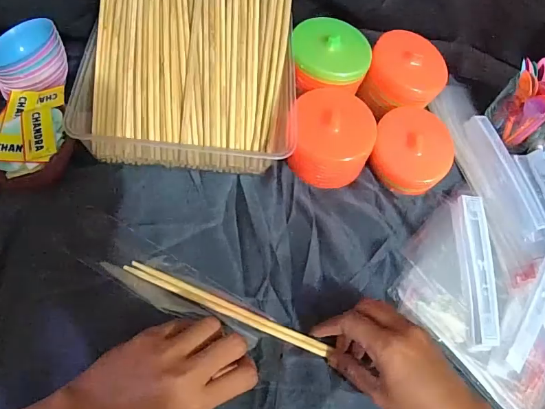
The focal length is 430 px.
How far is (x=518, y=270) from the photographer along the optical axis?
393 mm

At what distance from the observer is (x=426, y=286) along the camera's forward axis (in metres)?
0.371

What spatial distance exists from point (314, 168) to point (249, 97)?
88 millimetres

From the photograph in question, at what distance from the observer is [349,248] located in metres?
0.386

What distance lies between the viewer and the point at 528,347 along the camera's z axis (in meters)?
0.348

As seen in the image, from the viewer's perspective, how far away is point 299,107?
378 mm

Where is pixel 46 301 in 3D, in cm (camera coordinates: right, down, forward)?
(-18.7, 7.5, 30.8)

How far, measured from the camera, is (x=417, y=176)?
15.89 inches

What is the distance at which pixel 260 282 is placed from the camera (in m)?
0.355

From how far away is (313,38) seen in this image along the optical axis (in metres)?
0.389

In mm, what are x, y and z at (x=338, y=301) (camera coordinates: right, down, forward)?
(58, 83, 362)

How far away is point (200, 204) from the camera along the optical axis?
37.9cm

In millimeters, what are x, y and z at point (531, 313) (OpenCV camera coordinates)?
(264, 94, 361)

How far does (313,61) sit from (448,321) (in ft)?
0.894
